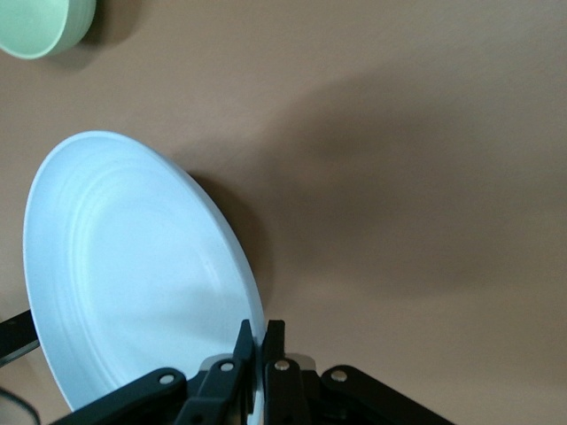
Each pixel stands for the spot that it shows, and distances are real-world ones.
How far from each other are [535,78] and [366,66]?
118 mm

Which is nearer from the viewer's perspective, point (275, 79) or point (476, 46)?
point (476, 46)

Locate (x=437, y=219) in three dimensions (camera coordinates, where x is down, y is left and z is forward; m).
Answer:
(0.004, -0.130, 0.294)

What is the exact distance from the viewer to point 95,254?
0.217 meters

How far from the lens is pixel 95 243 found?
0.215 metres

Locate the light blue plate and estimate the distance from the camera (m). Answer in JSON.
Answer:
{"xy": [133, 266], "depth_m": 0.208}

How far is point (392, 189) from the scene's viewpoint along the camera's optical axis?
0.975ft

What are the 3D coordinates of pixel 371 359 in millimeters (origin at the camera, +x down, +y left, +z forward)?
(157, -92, 367)

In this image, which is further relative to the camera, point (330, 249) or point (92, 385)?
point (330, 249)

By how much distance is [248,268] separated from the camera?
0.507ft

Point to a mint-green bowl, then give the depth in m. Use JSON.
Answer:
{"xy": [41, 27], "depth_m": 0.327}

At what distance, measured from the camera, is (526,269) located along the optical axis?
0.927 feet

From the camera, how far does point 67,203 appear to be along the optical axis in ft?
0.671

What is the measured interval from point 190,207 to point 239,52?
187 mm

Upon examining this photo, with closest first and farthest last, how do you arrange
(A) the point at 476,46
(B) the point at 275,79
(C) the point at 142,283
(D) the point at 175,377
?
(D) the point at 175,377 < (C) the point at 142,283 < (A) the point at 476,46 < (B) the point at 275,79

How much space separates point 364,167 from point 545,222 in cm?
14.6

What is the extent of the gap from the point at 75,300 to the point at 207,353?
0.107 meters

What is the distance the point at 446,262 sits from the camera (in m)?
0.303

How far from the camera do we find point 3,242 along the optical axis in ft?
1.670
